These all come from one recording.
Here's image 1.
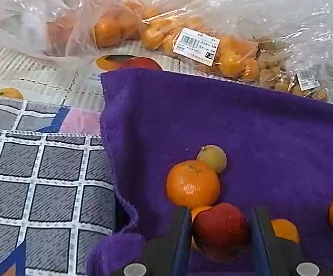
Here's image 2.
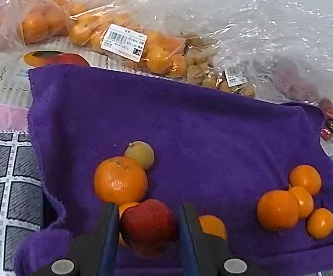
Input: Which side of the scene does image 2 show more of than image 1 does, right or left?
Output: right
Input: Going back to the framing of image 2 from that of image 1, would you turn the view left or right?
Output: right
